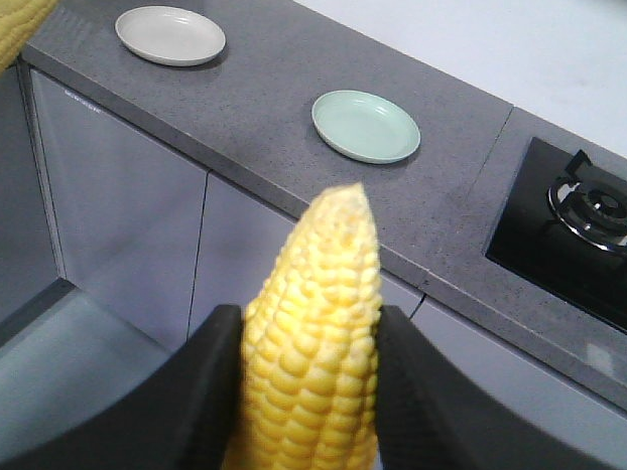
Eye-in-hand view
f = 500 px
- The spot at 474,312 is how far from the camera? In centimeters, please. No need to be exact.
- The spot at 474,312 sits about 70 cm away.
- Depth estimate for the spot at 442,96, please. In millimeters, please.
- 1050 mm from the camera.
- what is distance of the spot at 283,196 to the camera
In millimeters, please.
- Roughly 754 mm.
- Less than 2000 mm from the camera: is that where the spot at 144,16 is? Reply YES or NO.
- YES.
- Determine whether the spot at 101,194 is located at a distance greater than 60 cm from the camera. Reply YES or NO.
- YES.
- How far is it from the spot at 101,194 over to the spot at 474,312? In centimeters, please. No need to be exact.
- 75 cm
